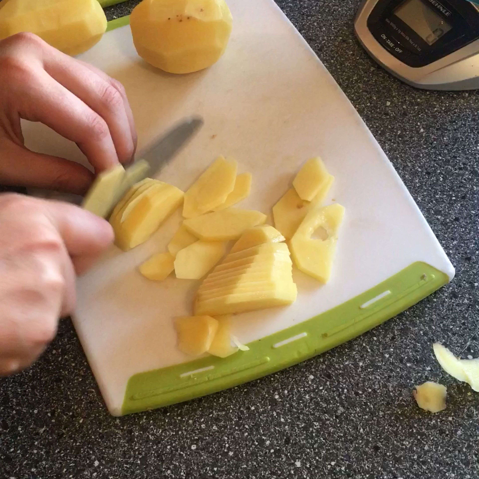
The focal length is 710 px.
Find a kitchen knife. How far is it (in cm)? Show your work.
Location: (139, 169)
Endpoints: (86, 209), (202, 119)
Apparent span = sqrt((202 - 86)**2 + (209 - 119)**2) = 147 px
Real span ~ 10.1 cm
Distance from the camera = focal length * real span / apparent span = 710 * 10.1 / 147 = 48.8 cm
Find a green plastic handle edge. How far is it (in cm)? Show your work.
Location: (287, 352)
Endpoints: (121, 410), (447, 276)
Apparent span = sqrt((447 - 121)**2 + (410 - 276)**2) = 352 px
Real span ~ 21.9 cm
Distance from the camera = focal length * real span / apparent span = 710 * 21.9 / 352 = 44.2 cm
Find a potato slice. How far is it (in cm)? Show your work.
Location: (248, 301)
Endpoints: (194, 309), (297, 293)
Apparent span = sqrt((297 - 194)**2 + (309 - 293)**2) = 104 px
Real span ~ 6.5 cm
Distance from the camera = focal length * real span / apparent span = 710 * 6.5 / 104 = 44.4 cm
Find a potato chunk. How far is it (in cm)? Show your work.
Location: (224, 224)
Endpoints: (187, 229), (265, 217)
Apparent span = sqrt((265 - 187)**2 + (229 - 217)**2) = 79 px
Real span ~ 5.2 cm
Distance from the camera = focal length * real span / apparent span = 710 * 5.2 / 79 = 46.7 cm
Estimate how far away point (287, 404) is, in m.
0.43
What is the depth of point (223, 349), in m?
0.44
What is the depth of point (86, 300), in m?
0.46
